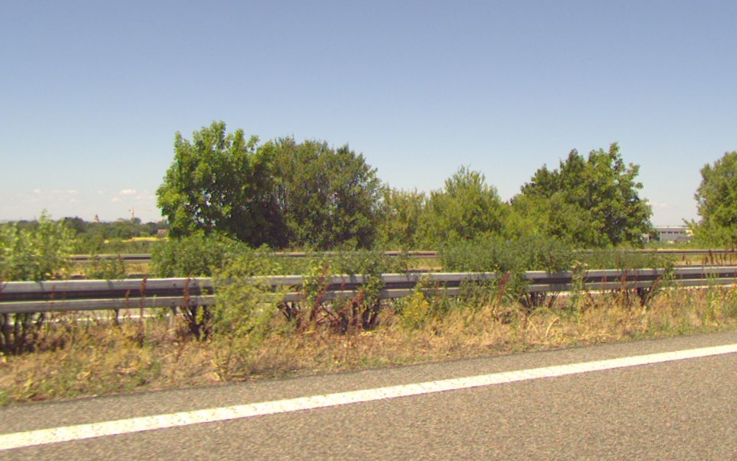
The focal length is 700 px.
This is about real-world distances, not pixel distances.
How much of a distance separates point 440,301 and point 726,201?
59798 mm

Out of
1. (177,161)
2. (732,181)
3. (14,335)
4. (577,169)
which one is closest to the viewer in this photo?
(14,335)

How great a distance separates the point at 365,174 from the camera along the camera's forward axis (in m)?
38.8

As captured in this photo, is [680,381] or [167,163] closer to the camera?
[680,381]

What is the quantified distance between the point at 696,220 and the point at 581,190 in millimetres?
13578

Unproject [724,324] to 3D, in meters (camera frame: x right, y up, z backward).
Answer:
(4.92, -1.25, -9.76)

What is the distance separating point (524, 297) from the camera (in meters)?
10.7

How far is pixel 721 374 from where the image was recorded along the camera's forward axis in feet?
22.4

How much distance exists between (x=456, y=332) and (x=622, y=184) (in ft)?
143

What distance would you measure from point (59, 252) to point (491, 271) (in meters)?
5.61

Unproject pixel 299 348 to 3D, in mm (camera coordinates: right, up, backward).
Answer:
(-716, -1170, -7228)

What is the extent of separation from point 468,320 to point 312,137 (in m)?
30.0

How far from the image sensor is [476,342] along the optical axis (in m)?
8.02

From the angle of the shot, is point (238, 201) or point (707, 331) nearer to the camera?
point (707, 331)

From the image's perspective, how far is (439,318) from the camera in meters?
8.04

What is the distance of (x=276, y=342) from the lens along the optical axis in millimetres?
7439

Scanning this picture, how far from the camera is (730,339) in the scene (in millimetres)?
8641

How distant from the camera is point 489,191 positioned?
40791 millimetres

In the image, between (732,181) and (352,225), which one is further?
(732,181)

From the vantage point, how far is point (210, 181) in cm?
3191

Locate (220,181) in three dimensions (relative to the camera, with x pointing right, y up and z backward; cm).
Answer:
(-682, 214, -3176)

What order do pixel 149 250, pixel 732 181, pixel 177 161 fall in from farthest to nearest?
pixel 732 181 → pixel 177 161 → pixel 149 250

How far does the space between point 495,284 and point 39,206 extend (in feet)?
19.2
